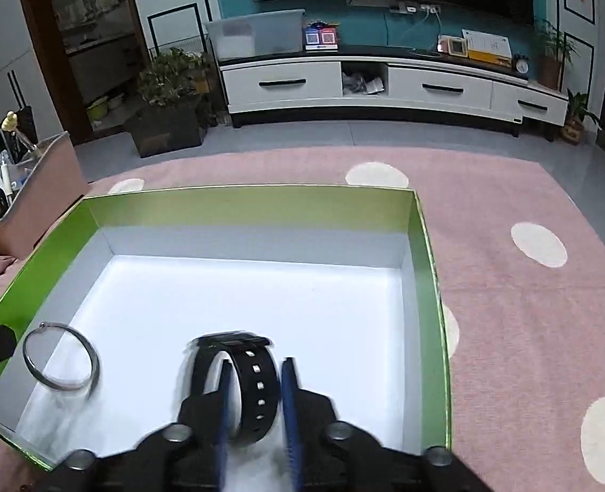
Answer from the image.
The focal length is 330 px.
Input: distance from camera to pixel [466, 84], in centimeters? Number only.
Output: 145.8
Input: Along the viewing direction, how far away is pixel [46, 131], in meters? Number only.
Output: 1.982
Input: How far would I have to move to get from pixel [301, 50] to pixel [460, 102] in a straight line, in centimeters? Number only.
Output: 87.6
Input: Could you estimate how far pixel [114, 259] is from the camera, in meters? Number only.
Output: 0.288
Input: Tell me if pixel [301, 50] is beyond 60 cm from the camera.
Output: yes
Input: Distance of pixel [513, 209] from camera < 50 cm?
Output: yes
